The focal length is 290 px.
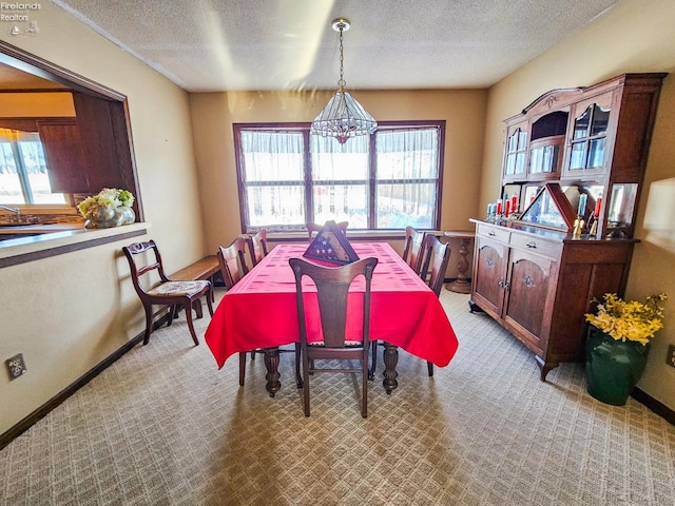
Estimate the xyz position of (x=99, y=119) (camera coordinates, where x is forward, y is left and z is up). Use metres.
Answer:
(2.59, 2.10, 1.18)

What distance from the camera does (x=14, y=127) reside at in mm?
3686

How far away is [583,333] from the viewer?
205cm

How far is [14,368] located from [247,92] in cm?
355

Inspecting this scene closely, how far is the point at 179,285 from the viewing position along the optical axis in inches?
111

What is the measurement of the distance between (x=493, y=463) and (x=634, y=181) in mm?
1918

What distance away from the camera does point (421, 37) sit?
8.14 ft

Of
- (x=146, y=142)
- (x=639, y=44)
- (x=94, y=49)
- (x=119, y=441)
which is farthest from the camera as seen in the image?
(x=146, y=142)

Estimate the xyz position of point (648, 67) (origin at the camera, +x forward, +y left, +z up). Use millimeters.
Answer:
(1857, -1960, 1168)

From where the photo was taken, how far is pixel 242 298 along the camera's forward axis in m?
1.70

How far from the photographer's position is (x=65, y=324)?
6.52ft

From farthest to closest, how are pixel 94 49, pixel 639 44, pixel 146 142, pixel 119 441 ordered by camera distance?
pixel 146 142 → pixel 94 49 → pixel 639 44 → pixel 119 441

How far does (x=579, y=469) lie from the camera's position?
1.42 meters

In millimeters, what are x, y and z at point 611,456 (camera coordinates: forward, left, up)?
(1482, -1378, -1028)

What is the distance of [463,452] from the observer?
152 cm

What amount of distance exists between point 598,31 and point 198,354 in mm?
4024

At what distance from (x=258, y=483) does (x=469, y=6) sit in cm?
315

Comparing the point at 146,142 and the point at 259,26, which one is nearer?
the point at 259,26

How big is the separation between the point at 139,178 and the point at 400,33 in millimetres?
2668

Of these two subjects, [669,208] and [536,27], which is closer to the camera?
[669,208]

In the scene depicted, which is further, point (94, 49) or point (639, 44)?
point (94, 49)

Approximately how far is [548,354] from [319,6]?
2.90m

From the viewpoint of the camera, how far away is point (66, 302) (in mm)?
1998
